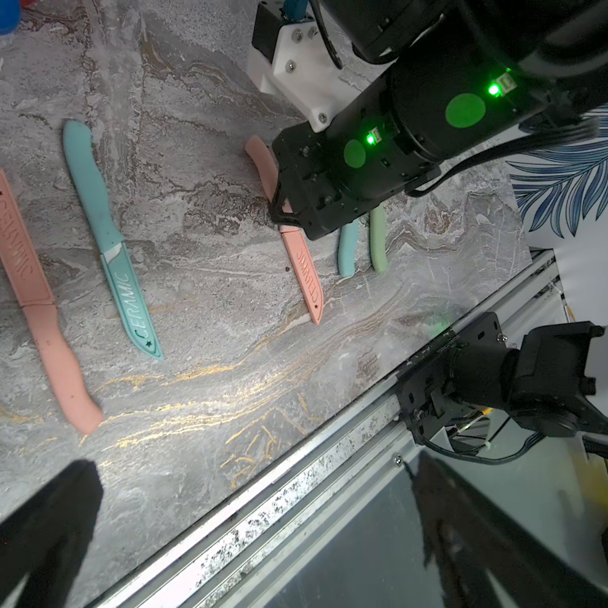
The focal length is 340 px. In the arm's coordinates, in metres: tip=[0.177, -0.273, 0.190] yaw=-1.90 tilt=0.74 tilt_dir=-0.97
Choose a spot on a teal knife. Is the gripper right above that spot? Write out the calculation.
Teal knife: at (106, 232)
Where the gripper would land: (144, 383)
Gap right in the image ≈ -0.031 m
Gap up in the image ≈ 0.103 m
Image right, in the arm's axes = (cos(yaw), sin(yaw)) = (cos(-1.90), sin(-1.90)) = (-0.323, -0.946)
Image up, in the arm's axes = (-sin(yaw), cos(yaw)) = (0.946, -0.323)
Move = gap right × image right + gap up × image up = -0.031 × (-0.323, -0.946) + 0.103 × (0.946, -0.323) = (0.107, -0.004) m
Goal = tip + move = (0.177, -0.273) + (0.107, -0.004) = (0.284, -0.277) m
Distance to move = √(0.107² + (-0.004)²) = 0.107 m
Lined up (within 0.02 m)? 0.107 ≥ 0.02, so no
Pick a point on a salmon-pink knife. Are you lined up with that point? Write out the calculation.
Salmon-pink knife: at (32, 279)
Where the gripper would land: (144, 383)
Gap right in the image ≈ -0.073 m
Gap up in the image ≈ 0.069 m
Image right, in the arm's axes = (cos(yaw), sin(yaw)) = (cos(-1.90), sin(-1.90)) = (-0.323, -0.946)
Image up, in the arm's axes = (-sin(yaw), cos(yaw)) = (0.946, -0.323)
Move = gap right × image right + gap up × image up = -0.073 × (-0.323, -0.946) + 0.069 × (0.946, -0.323) = (0.089, 0.047) m
Goal = tip + move = (0.177, -0.273) + (0.089, 0.047) = (0.266, -0.226) m
Distance to move = √(0.089² + 0.047²) = 0.101 m
Lined up (within 0.02 m)? 0.101 ≥ 0.02, so no
